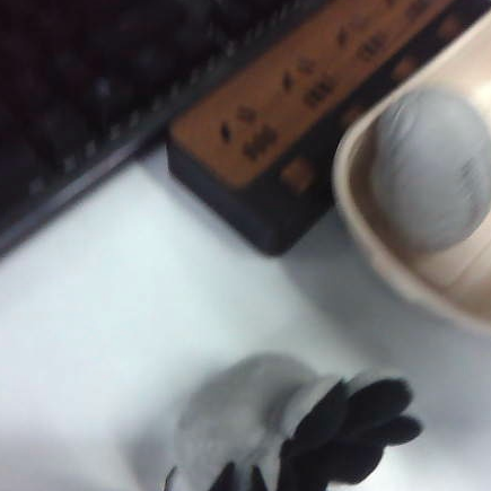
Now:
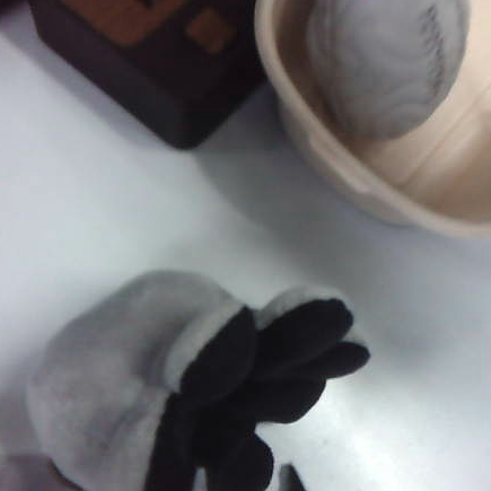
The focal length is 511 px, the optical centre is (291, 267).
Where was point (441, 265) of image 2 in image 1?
[483, 356]
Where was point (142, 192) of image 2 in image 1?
[241, 290]
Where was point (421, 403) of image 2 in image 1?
[465, 477]
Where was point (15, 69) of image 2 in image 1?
[153, 197]
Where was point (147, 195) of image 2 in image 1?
[244, 293]
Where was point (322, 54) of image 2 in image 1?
[383, 192]
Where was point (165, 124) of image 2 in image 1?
[261, 240]
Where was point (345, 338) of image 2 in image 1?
[404, 412]
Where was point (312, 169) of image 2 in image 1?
[373, 273]
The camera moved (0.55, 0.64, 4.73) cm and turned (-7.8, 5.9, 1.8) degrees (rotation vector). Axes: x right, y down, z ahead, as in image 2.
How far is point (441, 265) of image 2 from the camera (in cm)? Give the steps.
In image 1: (483, 356)
Lens distortion: small
With the camera's turn undone = (483, 356) rotated by (7.8, -5.9, -1.8) degrees = (424, 279)
Disparity in x = 424 − 441 = -17 px
Pixels from centre = 424 − 291 = 133 px
Depth = (focal length × move right − pixels from centre × move ahead) ÷ disparity = (511 × 0.55 − 133 × 4.73) ÷ (-17) = (281.05 − 629.09) ÷ (-17) = -348.04 ÷ (-17) = 20.5 cm
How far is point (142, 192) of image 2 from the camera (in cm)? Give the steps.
In image 1: (241, 290)
Lens distortion: small
With the camera's turn undone = (241, 290) rotated by (7.8, -5.9, -1.8) degrees = (187, 222)
Disparity in x = 187 − 142 = 45 px
Pixels from centre = 187 − 291 = -104 px
Depth = (focal length × move right − pixels from centre × move ahead) ÷ disparity = (511 × 0.55 − (-104) × 4.73) ÷ 45 = (281.05 − (-491.92)) ÷ 45 = 772.97 ÷ 45 = 17.2 cm
